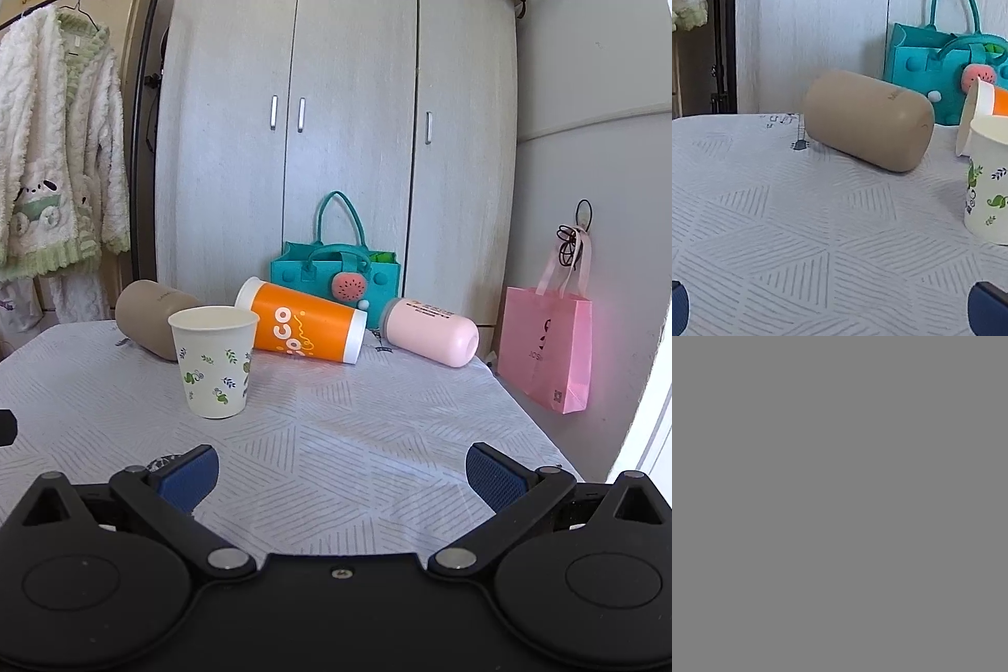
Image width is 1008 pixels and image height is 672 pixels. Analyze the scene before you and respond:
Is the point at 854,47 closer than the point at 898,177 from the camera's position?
No

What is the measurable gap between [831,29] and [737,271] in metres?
0.80

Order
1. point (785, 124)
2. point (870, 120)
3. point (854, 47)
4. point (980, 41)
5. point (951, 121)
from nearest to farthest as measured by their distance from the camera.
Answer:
1. point (870, 120)
2. point (785, 124)
3. point (980, 41)
4. point (951, 121)
5. point (854, 47)

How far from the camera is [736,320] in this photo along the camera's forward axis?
0.22 meters

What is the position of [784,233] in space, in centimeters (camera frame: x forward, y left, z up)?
(29.9, 3.8, -4.5)

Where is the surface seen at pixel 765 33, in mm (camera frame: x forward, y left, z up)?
(947, 167, 306)

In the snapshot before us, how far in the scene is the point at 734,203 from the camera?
1.081 ft

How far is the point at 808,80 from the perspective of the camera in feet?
3.31

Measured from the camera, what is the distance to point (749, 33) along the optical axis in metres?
0.94

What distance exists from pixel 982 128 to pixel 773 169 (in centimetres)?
18.4

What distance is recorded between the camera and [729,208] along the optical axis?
322 millimetres

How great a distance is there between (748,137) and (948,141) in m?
0.22

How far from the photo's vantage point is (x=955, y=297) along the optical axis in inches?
9.79

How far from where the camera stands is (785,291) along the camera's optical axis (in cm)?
24.6

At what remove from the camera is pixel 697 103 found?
3.927ft

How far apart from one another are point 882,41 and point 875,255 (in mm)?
793

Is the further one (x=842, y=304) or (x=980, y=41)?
(x=980, y=41)

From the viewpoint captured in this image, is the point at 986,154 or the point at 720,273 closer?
the point at 720,273

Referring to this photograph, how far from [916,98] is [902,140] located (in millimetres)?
40

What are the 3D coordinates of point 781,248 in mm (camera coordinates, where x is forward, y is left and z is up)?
(283, 38, -53)

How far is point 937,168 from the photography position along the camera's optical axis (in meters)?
0.41

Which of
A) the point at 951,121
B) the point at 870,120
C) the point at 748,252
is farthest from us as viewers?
the point at 951,121

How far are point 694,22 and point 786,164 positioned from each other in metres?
0.60
